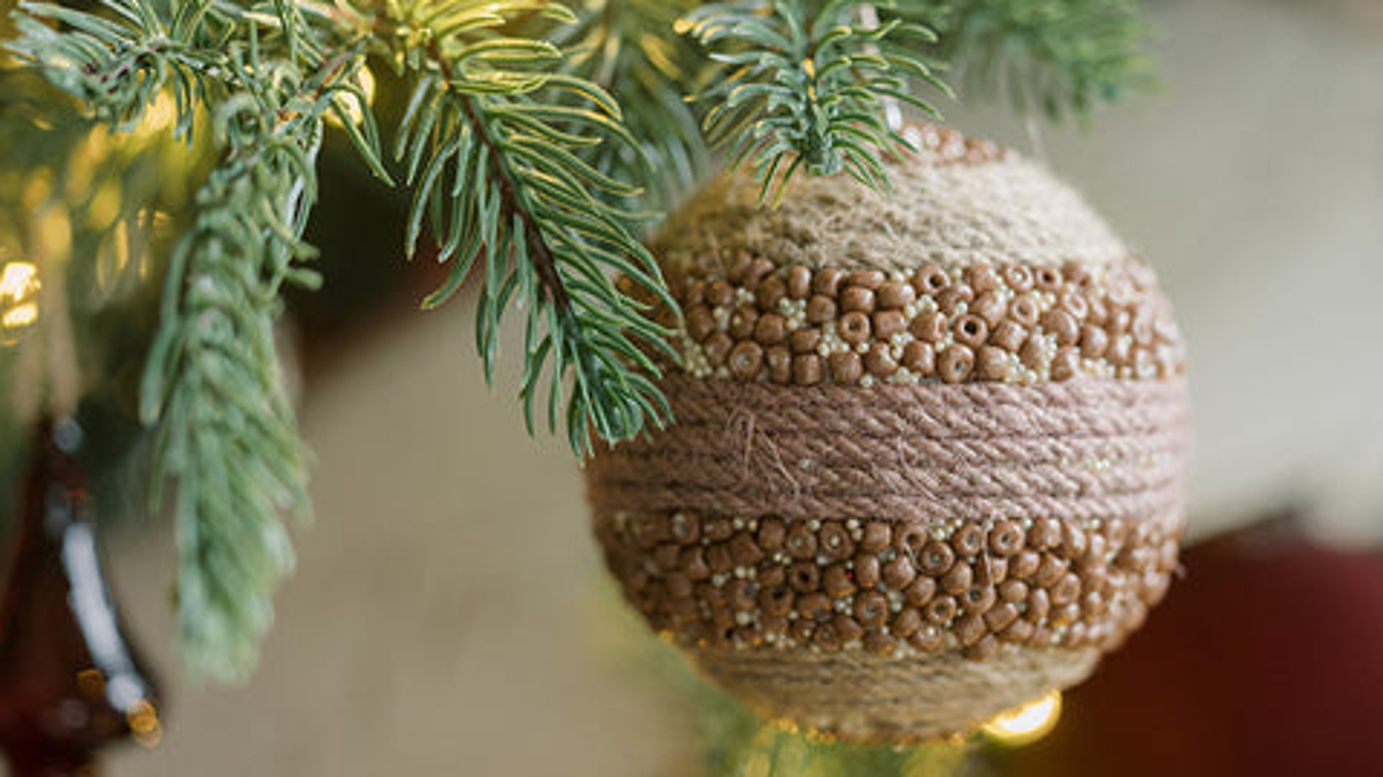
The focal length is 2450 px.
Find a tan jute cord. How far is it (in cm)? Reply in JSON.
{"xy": [890, 688], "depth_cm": 31.7}
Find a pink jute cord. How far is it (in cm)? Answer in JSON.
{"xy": [908, 452], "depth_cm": 30.2}
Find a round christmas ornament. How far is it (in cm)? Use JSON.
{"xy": [902, 446], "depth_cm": 30.2}
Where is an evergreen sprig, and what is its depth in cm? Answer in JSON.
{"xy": [526, 200], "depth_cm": 28.9}
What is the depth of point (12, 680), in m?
0.381
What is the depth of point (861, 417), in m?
0.302
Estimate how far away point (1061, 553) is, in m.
0.310
